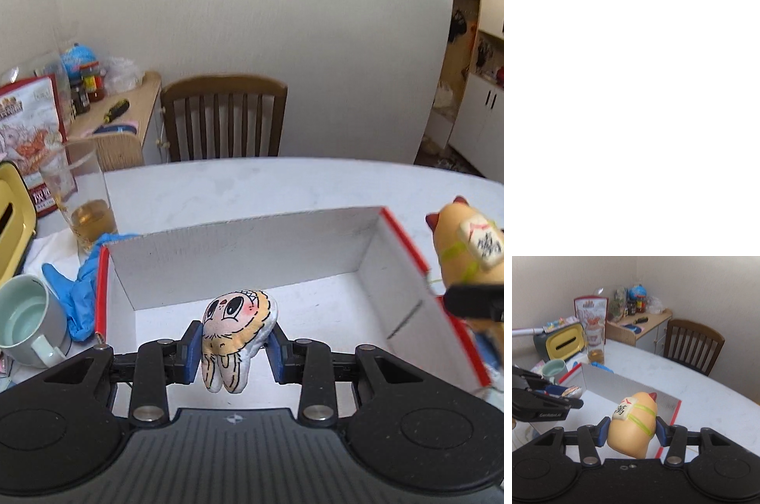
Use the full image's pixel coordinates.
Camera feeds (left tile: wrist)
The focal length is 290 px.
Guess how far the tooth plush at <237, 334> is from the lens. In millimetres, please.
~129 millimetres
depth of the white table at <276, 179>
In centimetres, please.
~49.3 centimetres
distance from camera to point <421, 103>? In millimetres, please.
~1136 millimetres
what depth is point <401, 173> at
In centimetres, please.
~54.8 centimetres
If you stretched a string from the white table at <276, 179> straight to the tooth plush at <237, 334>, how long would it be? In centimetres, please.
~40.2 centimetres
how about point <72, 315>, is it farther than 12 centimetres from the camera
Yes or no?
yes
